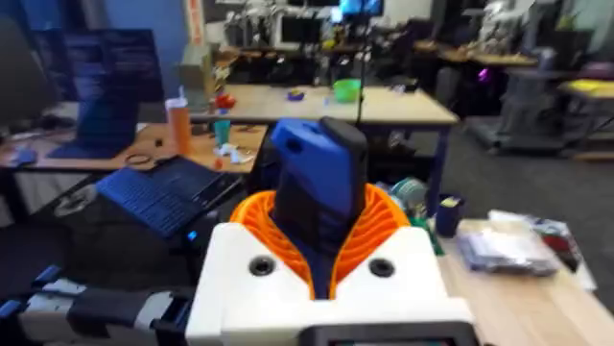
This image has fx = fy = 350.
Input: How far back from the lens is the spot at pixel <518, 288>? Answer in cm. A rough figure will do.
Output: 76 cm from the camera.
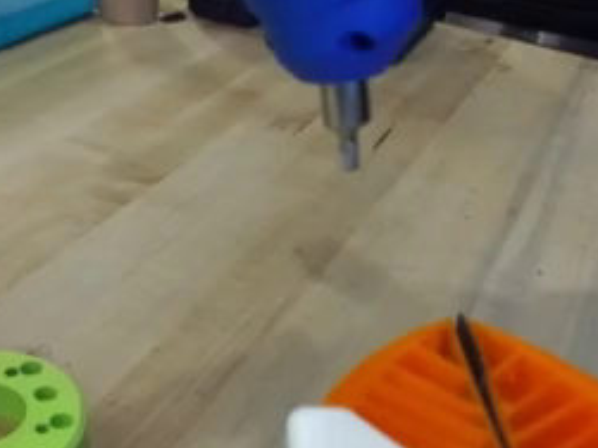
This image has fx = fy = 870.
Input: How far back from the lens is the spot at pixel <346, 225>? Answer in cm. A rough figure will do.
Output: 55 cm from the camera.
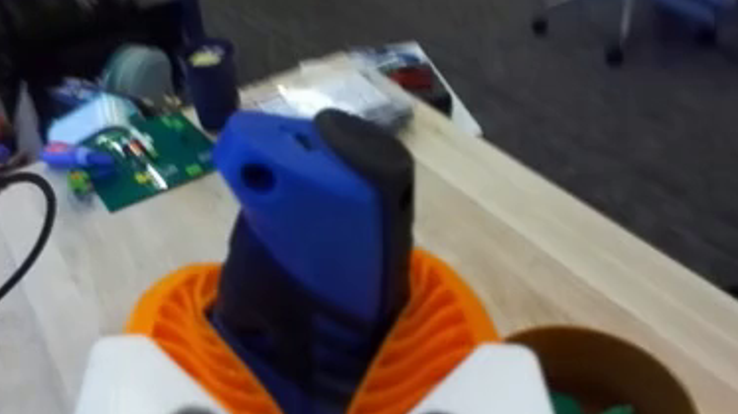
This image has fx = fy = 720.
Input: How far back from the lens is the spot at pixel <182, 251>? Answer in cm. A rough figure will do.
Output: 75 cm from the camera.
